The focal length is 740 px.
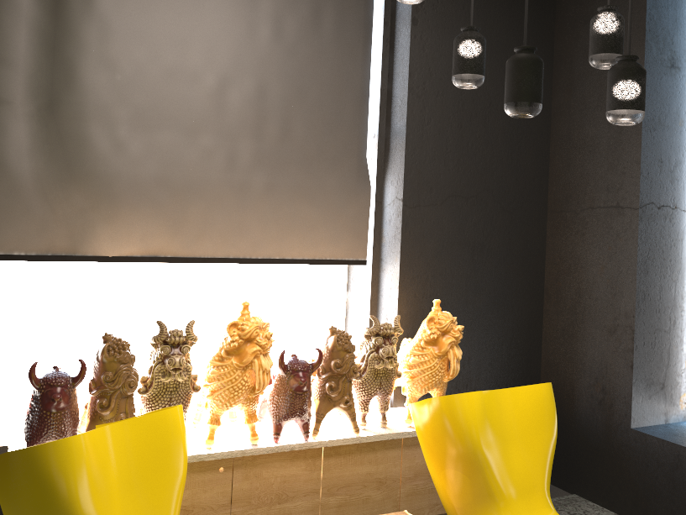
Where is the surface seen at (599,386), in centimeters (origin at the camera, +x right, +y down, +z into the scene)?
(148, 74, 444)

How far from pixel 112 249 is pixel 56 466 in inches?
62.6

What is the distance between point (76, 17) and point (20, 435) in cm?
196

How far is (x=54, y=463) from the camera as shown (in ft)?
7.32

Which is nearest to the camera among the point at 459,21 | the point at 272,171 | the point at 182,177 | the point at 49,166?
the point at 49,166

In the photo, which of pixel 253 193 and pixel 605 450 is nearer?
pixel 253 193

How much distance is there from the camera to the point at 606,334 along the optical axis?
14.4 feet

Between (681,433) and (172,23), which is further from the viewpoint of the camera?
(681,433)

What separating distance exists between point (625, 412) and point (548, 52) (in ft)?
7.24

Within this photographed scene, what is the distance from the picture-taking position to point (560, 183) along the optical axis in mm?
4680

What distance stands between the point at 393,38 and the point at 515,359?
83.1 inches

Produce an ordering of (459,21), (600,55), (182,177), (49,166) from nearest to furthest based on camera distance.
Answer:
1. (49,166)
2. (182,177)
3. (459,21)
4. (600,55)

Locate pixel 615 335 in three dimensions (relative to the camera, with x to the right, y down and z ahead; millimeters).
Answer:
(1541, 434, 4339)

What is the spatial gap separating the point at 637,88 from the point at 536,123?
2.23m

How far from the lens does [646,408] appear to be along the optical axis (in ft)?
14.2

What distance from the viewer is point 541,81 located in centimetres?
243

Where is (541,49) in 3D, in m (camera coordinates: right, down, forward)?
(1.26, -1.32, 4.66)

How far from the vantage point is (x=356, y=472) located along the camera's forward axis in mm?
3737

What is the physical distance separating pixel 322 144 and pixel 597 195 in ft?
5.44

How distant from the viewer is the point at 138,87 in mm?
3634

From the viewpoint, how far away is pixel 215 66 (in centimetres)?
384

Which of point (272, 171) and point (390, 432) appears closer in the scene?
point (390, 432)

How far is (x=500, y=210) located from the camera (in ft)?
15.0
